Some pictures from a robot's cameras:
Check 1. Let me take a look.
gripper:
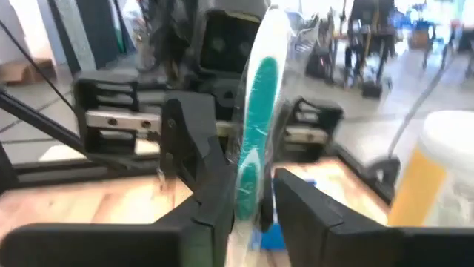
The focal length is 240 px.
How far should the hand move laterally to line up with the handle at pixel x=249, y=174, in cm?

0.4 centimeters to the left, approximately.

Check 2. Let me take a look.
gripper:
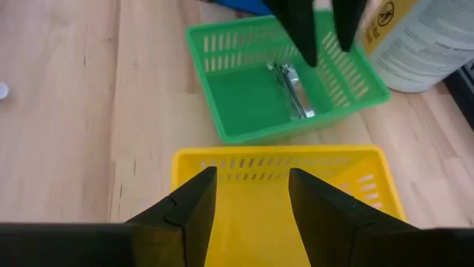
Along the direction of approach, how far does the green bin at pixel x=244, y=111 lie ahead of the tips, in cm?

13.6 centimeters.

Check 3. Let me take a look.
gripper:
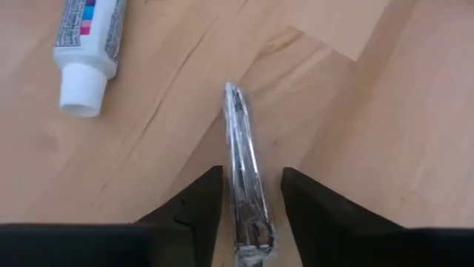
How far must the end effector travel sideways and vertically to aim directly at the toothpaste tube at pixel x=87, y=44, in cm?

Needs 7.0 centimeters to the left and 5.6 centimeters up to point at the toothpaste tube at pixel x=87, y=44.

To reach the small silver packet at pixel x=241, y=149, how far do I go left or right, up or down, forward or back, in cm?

Looks like 0.8 centimeters to the left, 1.6 centimeters up and 0.7 centimeters back.

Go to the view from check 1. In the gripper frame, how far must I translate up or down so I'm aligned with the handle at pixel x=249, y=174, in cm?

Shift 0.5 centimeters up to line up.

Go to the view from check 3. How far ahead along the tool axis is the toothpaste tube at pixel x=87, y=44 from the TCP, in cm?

Looks like 0.6 centimeters.

